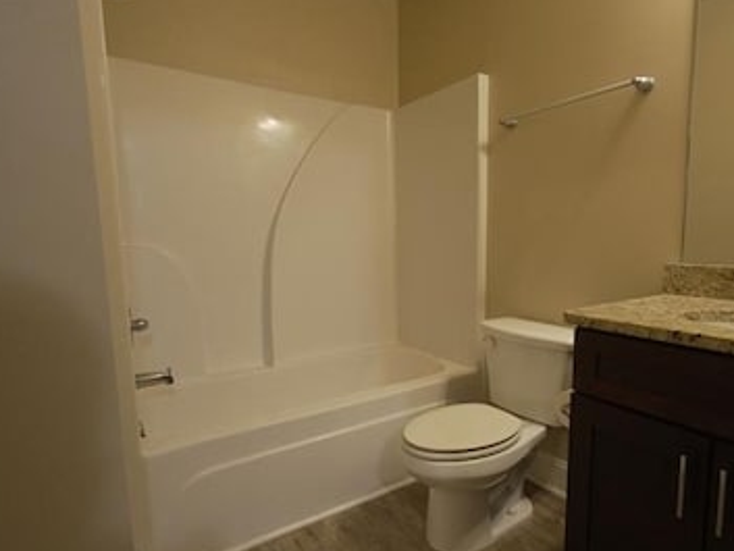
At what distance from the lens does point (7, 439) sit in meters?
0.60

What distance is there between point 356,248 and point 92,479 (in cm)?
202

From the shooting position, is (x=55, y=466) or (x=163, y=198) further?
(x=163, y=198)

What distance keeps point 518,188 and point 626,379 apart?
3.69 ft

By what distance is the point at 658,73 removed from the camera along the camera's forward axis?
54.2 inches

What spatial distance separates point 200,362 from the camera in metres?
2.22

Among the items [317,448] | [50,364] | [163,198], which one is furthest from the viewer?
[163,198]

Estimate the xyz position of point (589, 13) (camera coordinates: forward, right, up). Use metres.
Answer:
(1.58, 0.81, 0.93)

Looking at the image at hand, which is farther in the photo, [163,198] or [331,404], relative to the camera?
[163,198]

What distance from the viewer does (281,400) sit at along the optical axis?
7.63 feet

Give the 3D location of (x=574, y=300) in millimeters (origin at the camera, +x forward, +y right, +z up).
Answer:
(1669, 824, -103)

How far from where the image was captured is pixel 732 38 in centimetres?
121

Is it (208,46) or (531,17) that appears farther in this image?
(208,46)

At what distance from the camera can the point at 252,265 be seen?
2.36 m

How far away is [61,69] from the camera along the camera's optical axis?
595 mm

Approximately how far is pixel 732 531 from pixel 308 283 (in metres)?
2.02

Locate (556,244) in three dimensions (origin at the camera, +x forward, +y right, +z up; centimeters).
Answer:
(173, 77, 12)

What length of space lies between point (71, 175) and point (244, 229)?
1.74m

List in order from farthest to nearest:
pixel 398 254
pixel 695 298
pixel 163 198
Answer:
pixel 398 254, pixel 163 198, pixel 695 298

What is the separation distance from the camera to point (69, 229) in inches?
23.7

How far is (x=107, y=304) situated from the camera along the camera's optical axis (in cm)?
63

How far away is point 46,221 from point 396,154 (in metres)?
2.19

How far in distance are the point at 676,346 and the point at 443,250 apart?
1491mm
